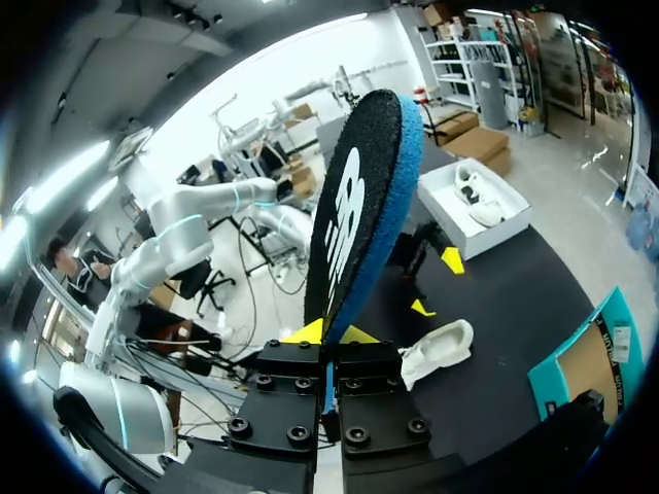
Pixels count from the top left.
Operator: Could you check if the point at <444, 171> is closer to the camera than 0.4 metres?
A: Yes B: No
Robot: B
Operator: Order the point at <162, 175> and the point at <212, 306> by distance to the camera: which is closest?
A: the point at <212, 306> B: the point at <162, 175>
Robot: A
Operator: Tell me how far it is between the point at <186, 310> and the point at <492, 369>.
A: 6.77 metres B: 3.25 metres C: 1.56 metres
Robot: B
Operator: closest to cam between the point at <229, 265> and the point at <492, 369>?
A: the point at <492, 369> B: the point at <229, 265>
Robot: A
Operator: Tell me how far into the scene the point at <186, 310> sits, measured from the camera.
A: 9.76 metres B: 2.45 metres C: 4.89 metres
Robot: B
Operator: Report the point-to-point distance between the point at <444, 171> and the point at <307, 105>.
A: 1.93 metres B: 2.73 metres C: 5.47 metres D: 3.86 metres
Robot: D
